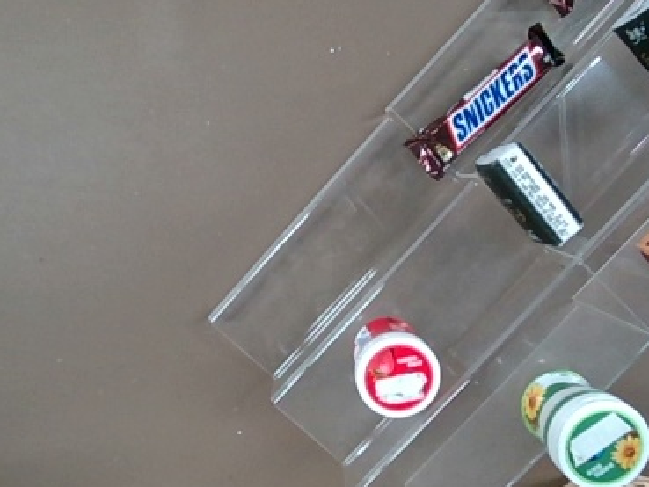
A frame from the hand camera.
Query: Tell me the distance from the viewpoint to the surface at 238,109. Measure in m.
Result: I'd say 0.596 m.
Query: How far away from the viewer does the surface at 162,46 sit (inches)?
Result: I'd estimate 23.2 in.
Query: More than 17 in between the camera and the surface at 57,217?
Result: Yep
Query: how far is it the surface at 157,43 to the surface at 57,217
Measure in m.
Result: Straight line: 0.169 m.
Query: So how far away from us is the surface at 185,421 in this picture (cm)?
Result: It's about 61.7 cm away.
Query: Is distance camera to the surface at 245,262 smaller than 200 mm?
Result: Nope
